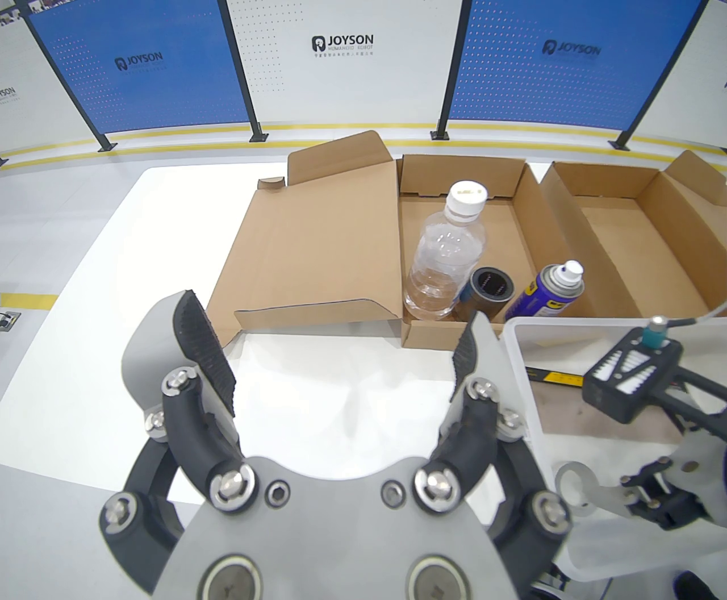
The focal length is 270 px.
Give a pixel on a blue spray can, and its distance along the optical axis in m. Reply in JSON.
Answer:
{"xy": [549, 288], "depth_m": 0.276}

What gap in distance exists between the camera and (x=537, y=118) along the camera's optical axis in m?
1.973

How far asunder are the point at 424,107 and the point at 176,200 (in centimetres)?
214.5

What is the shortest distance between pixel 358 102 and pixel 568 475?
242.3cm

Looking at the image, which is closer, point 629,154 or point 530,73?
point 530,73

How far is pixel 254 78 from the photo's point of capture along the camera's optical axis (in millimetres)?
1896

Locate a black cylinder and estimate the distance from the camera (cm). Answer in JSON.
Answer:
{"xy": [489, 286], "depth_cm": 32.3}

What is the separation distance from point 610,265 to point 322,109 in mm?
2313

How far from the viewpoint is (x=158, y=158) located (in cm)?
215.6

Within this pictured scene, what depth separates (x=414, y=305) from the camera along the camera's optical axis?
1.146 ft

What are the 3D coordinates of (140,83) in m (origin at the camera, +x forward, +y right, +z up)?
(1.937, -1.571, 1.697)

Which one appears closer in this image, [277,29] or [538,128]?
[277,29]

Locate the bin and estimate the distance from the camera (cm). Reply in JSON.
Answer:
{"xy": [513, 341], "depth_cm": 24.4}

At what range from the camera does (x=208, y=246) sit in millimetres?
456

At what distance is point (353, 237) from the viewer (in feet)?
1.260

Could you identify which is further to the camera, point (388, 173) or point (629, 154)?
point (629, 154)

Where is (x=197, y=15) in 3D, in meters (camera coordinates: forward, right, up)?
(1.583, -0.945, 1.858)

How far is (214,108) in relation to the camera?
82.39 inches

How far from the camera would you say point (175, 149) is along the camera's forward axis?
86.74 inches

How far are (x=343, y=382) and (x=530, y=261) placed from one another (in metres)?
0.341
